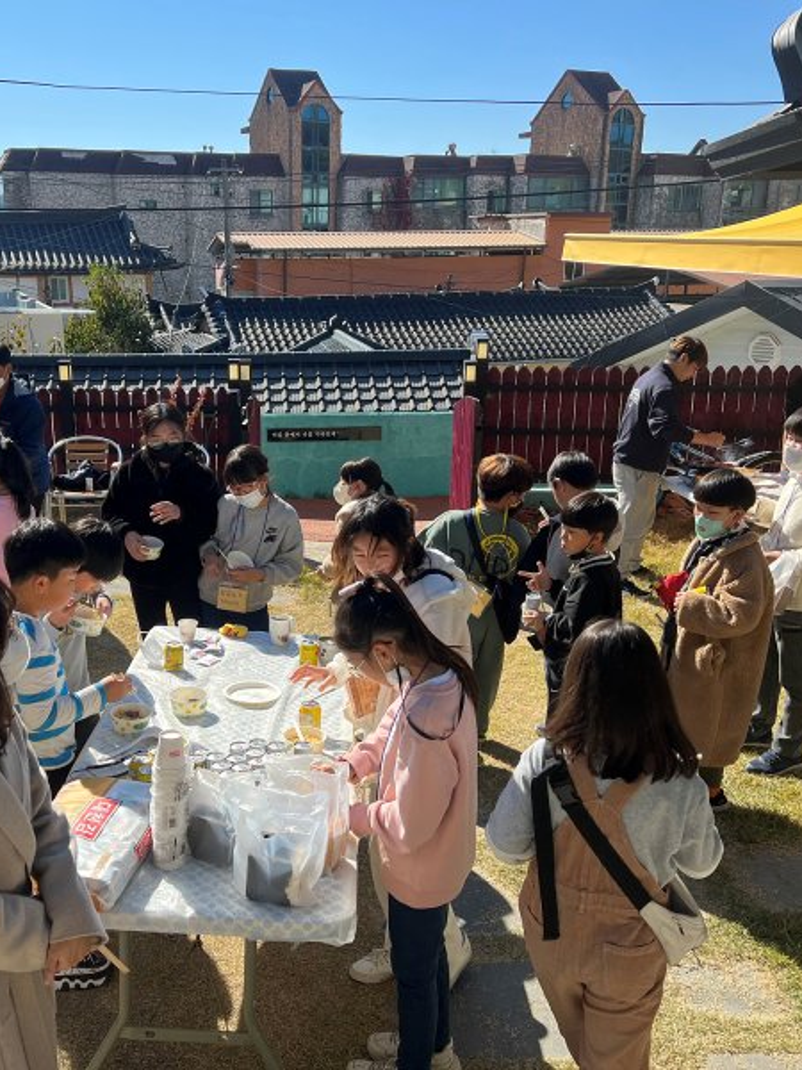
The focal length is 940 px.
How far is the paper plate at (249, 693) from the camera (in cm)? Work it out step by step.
Edge pixels: (224, 695), (280, 695)
Real span: about 23.2 cm
Span in the image = 280 - 224 = 56 px
Depth = focal length * real span / span in the image = 940 * 23.2 / 56 = 389.4 cm
